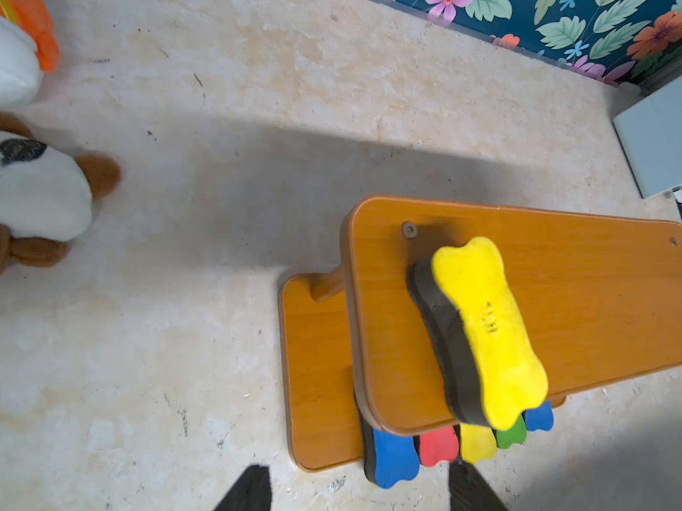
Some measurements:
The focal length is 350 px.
Pixel x=211, y=50 or pixel x=102, y=281, farther from camera?
Pixel x=211, y=50.

how far apart pixel x=224, y=122 and pixel x=30, y=342
I need it in cm. Roughly is fine. Don't use digits.
Twenty centimetres.

Pixel x=435, y=18 or pixel x=67, y=110: which one is nearer the camera?
Pixel x=67, y=110.

